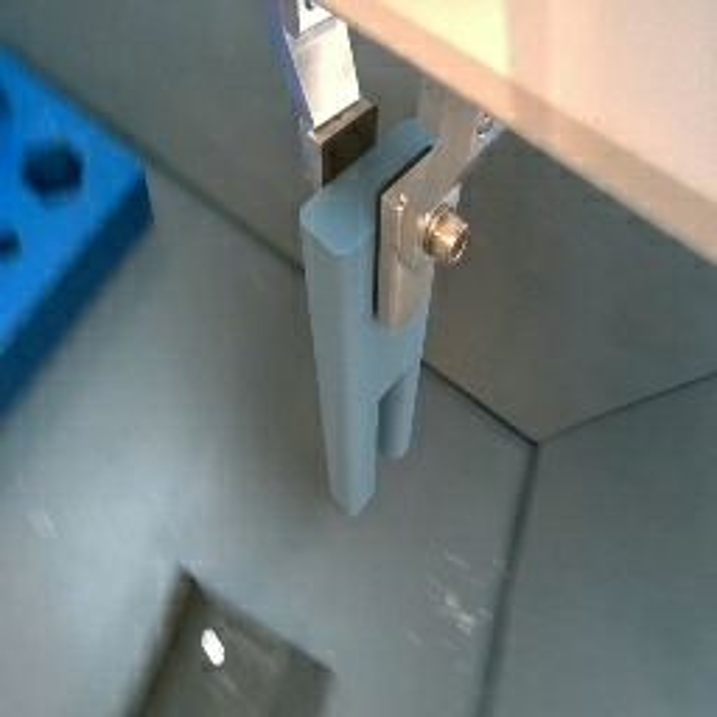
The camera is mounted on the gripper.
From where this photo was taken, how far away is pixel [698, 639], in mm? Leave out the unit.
284
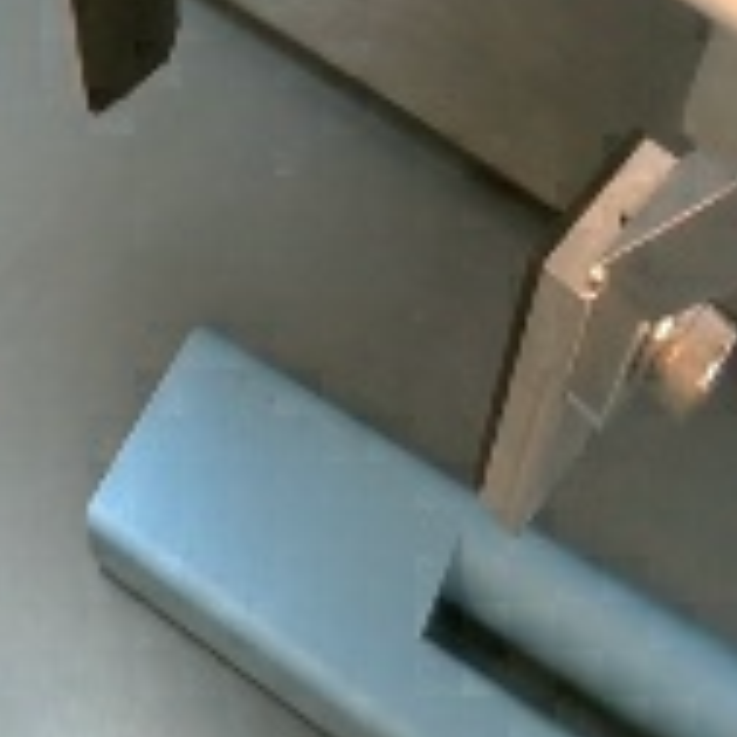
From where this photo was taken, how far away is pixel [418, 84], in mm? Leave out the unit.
283
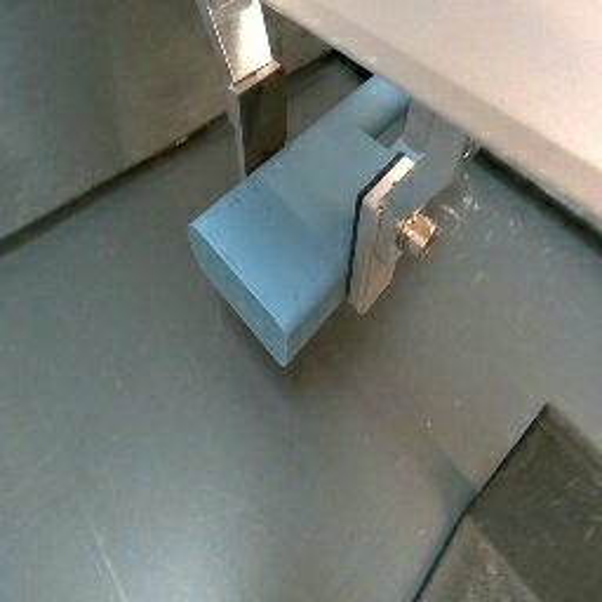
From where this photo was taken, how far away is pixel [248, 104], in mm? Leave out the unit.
139
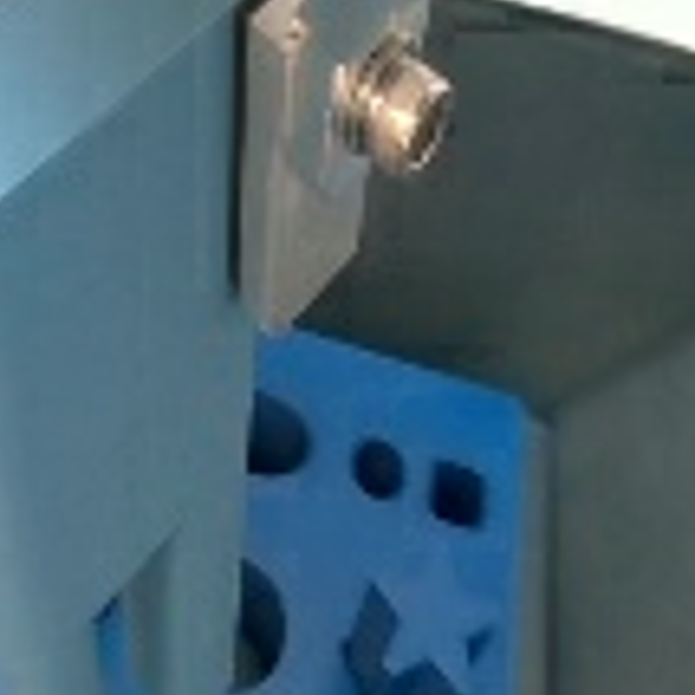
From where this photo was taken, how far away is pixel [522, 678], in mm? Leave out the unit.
451
